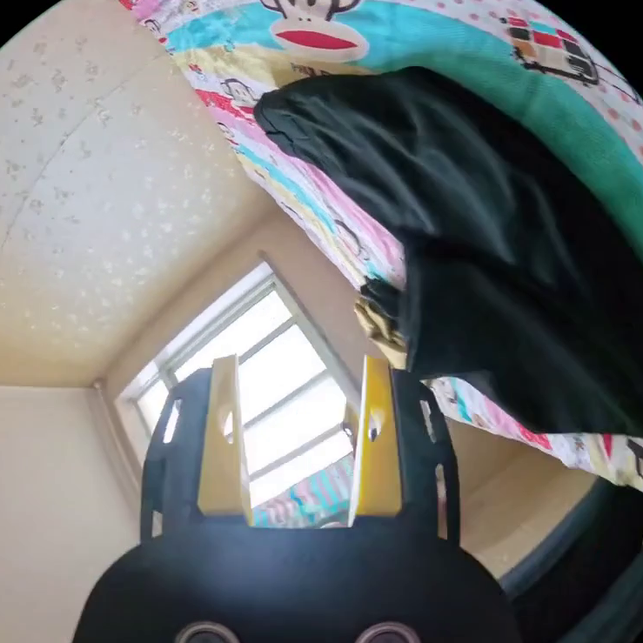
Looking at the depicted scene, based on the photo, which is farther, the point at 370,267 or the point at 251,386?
the point at 251,386

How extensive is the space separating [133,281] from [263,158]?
4.539 ft

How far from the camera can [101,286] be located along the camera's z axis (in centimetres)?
134.8

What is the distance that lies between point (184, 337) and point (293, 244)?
1.293m

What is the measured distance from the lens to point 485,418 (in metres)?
0.558

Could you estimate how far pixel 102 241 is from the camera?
1.123m

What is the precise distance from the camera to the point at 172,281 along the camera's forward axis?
1840mm

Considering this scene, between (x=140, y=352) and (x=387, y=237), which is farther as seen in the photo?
(x=140, y=352)

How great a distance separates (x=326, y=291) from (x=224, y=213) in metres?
0.951

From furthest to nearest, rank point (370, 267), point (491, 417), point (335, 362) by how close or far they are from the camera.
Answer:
point (335, 362)
point (370, 267)
point (491, 417)

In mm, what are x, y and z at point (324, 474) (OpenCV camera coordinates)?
(37, 1026, 1426)

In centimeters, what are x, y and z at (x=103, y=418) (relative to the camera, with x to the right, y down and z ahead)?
(-243.3, 97.3, 185.6)

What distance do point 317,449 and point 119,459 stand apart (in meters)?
2.154

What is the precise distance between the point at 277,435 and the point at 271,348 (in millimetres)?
737

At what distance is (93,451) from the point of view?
1508mm

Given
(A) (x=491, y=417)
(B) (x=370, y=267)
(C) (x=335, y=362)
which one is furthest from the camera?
(C) (x=335, y=362)

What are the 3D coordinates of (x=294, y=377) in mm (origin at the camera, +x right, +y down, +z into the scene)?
(-216, 445, 1907)

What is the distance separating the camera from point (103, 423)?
180.8 centimetres

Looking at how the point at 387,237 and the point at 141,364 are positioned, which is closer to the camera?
the point at 387,237

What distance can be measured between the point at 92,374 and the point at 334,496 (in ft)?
9.183

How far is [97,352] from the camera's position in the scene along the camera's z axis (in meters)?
1.745

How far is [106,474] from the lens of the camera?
1464mm

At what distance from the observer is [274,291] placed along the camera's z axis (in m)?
2.120
